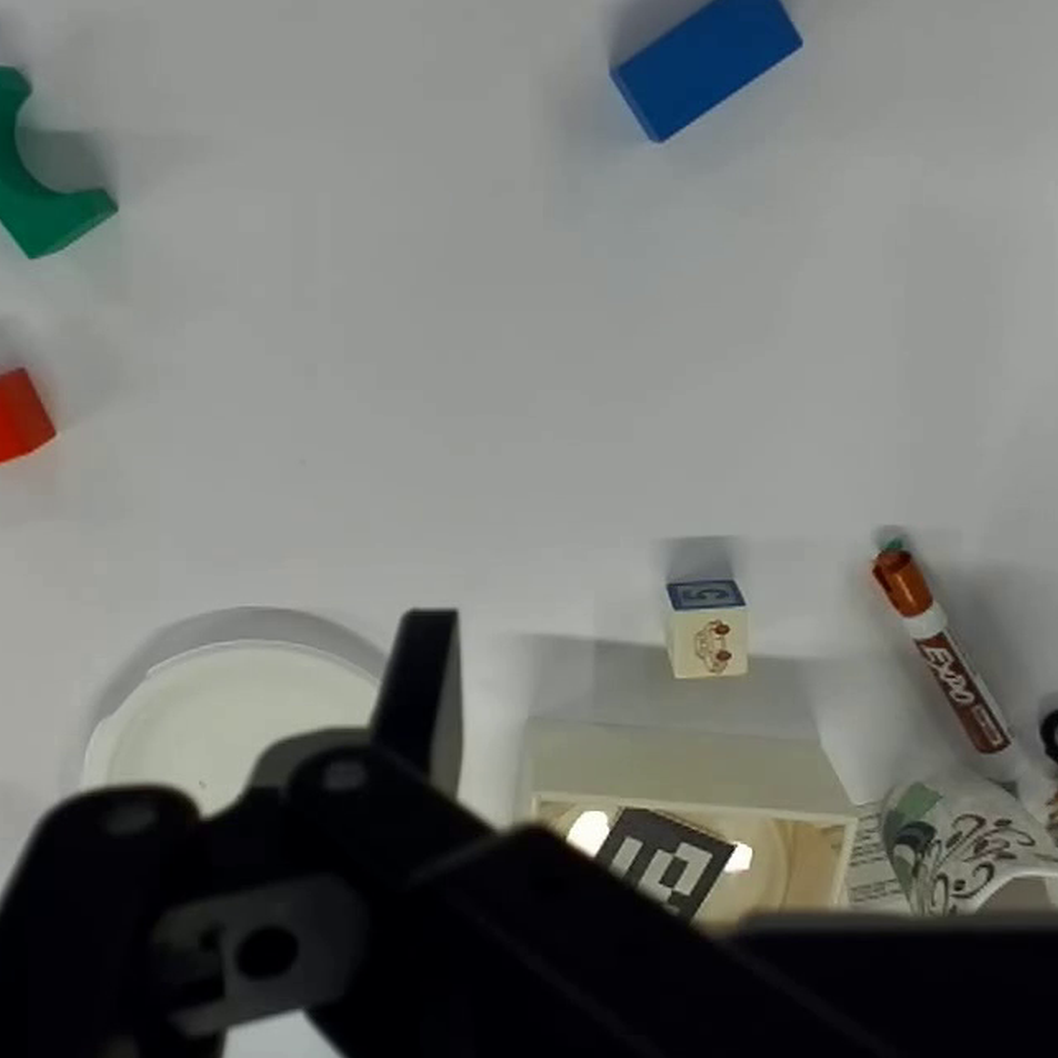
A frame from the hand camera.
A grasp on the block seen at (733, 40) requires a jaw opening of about 1.2 in.
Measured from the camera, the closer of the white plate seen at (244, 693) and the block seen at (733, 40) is the block.
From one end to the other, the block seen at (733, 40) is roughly 2.5 in.
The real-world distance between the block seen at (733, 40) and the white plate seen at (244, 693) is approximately 12.8 in.
